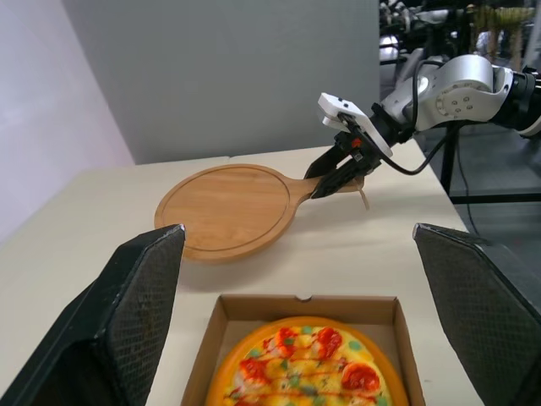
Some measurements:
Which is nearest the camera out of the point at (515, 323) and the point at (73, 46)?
point at (515, 323)
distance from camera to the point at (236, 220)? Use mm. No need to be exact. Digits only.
431
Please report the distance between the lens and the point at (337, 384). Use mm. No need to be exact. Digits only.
281
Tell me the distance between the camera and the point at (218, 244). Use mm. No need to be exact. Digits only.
400
